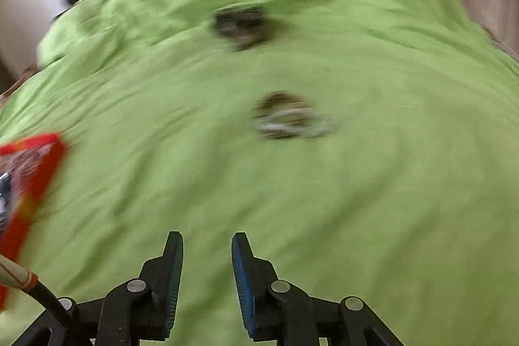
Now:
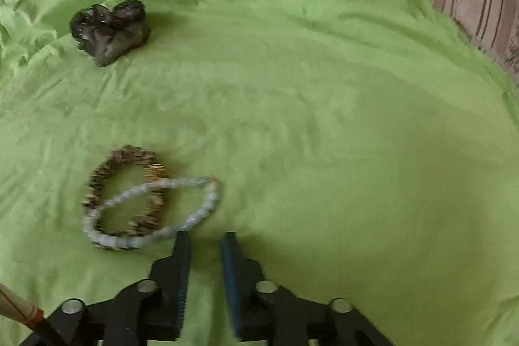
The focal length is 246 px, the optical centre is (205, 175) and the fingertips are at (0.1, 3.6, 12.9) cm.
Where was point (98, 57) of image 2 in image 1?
[237, 43]
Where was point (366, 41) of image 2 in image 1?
[415, 46]
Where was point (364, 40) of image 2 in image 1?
[414, 45]
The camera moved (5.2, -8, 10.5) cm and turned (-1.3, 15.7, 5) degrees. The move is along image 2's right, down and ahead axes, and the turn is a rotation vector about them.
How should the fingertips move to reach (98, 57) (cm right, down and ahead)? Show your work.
Match in image 1: (237, 43)
Lens distortion: too large to triangulate
Depth by eye ≈ 22.5 cm
Right of the camera ≈ -11.6 cm
Down from the camera ≈ -12.8 cm
Offset = (right, down, depth) - fingertips = (-11.6, -12.8, 22.5) - (0.1, 3.6, 12.9) = (-11.7, -16.4, 9.6) cm
Would closing now pinch that exact spot? no
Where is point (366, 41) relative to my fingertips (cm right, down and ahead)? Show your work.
Match in image 1: (415, 46)
Lens distortion: too large to triangulate
Depth by eye ≈ 19.2 cm
Right of the camera ≈ 17.3 cm
Down from the camera ≈ -14.4 cm
Offset = (right, down, depth) - fingertips = (17.3, -14.4, 19.2) - (0.1, 3.6, 12.9) = (17.2, -18.0, 6.3) cm
Would closing now pinch that exact spot? no
